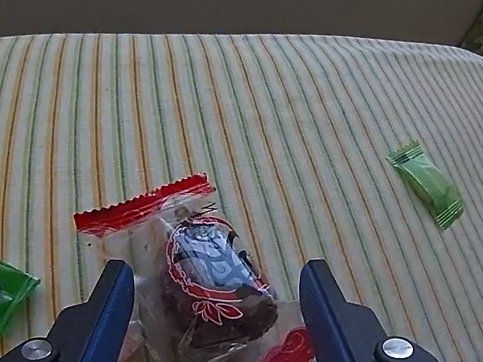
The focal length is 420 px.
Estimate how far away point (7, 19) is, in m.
0.49
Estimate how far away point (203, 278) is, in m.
0.11
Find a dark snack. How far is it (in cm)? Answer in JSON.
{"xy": [215, 297], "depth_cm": 10.7}
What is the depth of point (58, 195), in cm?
15.1
